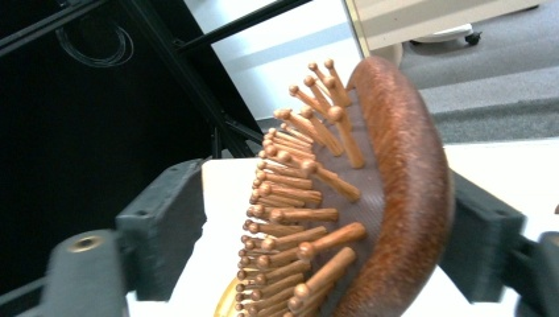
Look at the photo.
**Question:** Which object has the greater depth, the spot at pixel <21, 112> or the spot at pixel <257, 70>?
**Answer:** spot at pixel <257, 70>

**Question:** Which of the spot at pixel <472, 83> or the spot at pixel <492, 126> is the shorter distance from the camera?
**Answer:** spot at pixel <492, 126>

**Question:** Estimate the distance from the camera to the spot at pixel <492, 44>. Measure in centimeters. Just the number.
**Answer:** 141

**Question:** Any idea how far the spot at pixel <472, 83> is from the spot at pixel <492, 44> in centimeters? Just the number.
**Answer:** 32

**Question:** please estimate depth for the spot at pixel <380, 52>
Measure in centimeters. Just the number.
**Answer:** 134

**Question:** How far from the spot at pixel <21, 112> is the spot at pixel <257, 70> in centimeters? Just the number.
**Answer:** 101

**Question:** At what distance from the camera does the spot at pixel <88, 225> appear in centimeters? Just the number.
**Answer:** 119

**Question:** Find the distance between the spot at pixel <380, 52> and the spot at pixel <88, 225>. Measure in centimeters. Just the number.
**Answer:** 149

